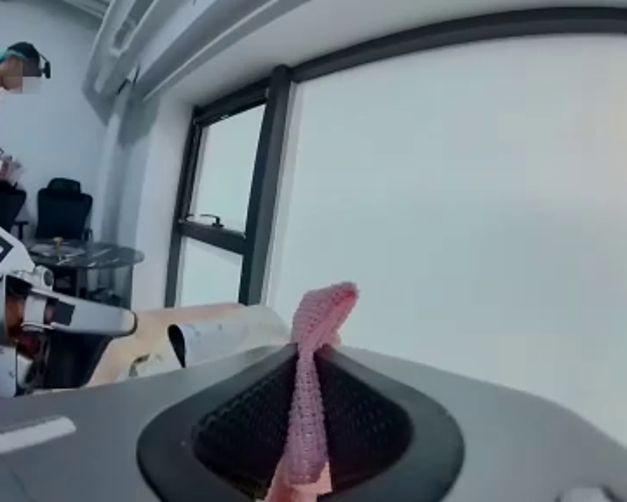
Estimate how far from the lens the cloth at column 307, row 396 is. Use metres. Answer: 0.10 m
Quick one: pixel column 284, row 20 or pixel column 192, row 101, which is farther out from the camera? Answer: pixel column 192, row 101
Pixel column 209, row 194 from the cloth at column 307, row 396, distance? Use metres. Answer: 1.71 m
